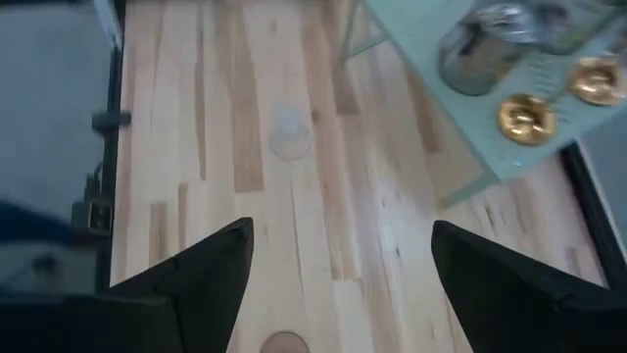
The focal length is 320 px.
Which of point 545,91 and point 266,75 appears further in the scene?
point 266,75

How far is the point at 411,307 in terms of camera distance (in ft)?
1.477

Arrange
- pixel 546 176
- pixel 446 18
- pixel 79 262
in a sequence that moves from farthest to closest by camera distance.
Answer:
pixel 546 176 > pixel 79 262 > pixel 446 18

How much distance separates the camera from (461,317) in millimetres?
88

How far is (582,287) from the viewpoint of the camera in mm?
62

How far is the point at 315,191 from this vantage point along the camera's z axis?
49.6 centimetres

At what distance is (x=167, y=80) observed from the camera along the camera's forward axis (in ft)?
1.802

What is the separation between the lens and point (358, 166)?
0.510 meters

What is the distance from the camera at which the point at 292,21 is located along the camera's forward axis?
23.33 inches

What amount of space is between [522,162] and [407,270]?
8.39 inches

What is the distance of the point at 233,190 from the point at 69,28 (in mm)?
462

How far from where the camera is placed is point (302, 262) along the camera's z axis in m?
0.466

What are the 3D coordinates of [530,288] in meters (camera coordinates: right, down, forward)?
(0.044, 0.022, 0.064)

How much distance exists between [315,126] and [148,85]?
299 mm

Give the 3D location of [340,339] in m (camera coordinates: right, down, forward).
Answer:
(0.036, 0.222, 0.437)

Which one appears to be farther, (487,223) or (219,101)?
(219,101)

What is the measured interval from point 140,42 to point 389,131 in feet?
1.553
